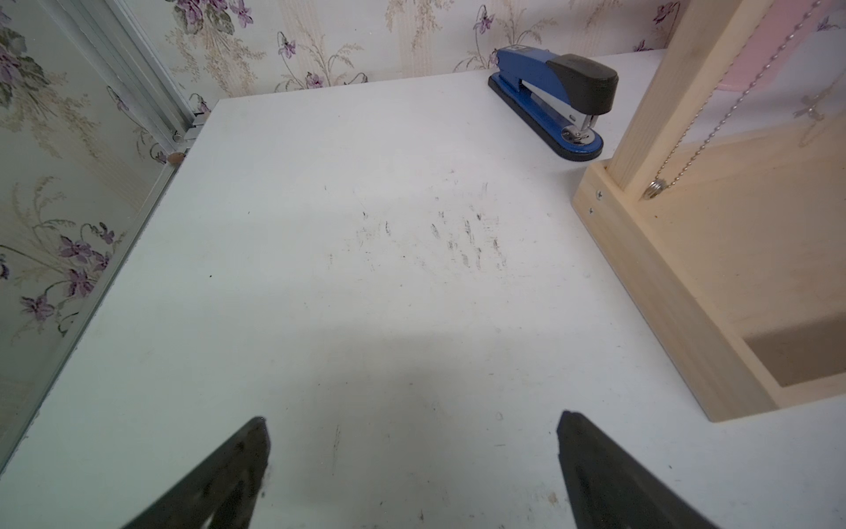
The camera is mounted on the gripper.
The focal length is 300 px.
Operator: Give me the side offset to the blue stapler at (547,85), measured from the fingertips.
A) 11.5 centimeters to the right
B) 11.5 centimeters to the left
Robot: A
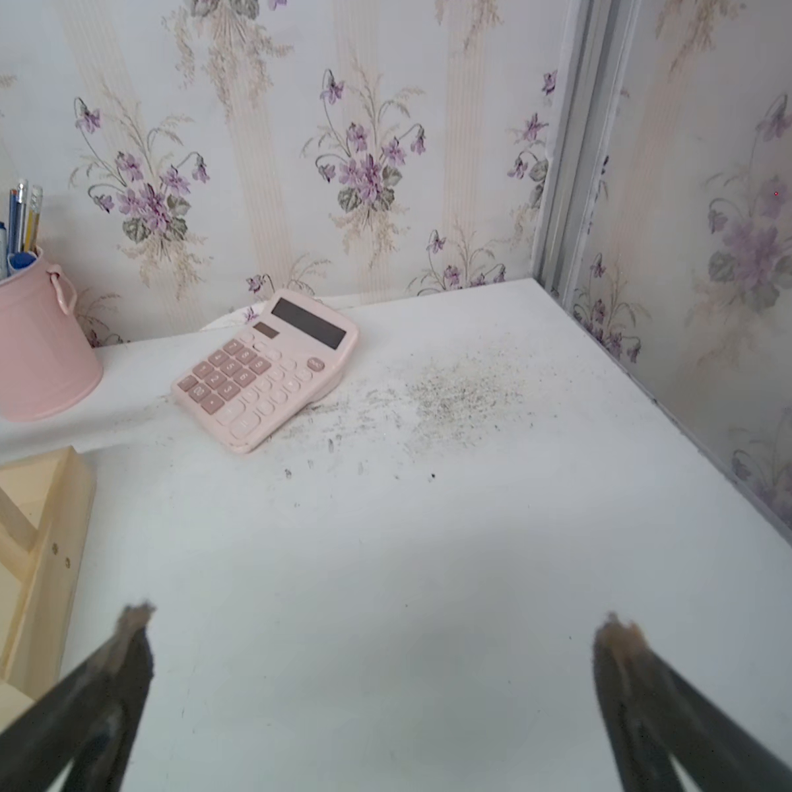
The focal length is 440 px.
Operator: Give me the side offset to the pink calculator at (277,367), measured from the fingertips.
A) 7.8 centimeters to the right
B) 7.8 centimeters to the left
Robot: B
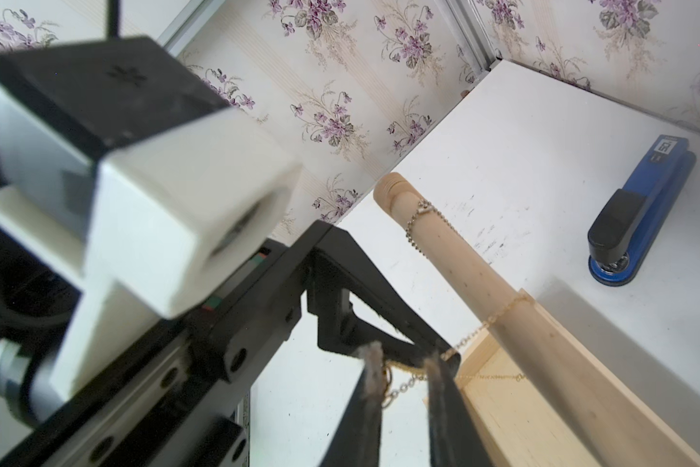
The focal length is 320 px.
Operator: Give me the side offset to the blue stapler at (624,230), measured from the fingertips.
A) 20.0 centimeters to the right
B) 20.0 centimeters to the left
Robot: A
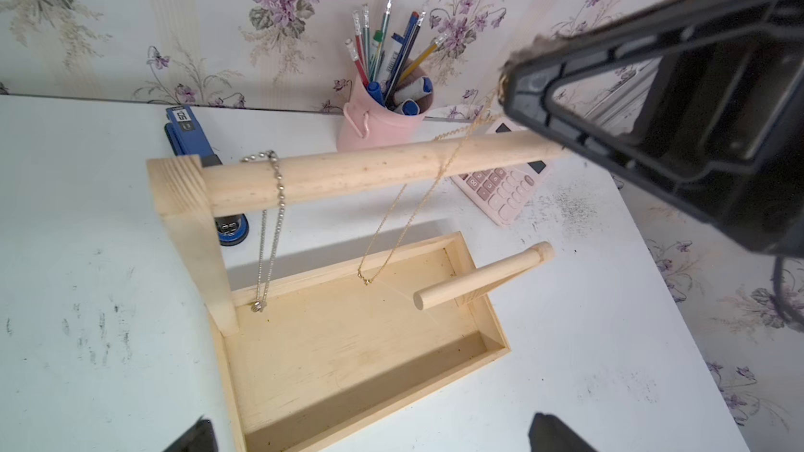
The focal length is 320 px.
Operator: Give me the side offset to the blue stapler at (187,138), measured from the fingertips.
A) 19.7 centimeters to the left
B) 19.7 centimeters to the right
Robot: A
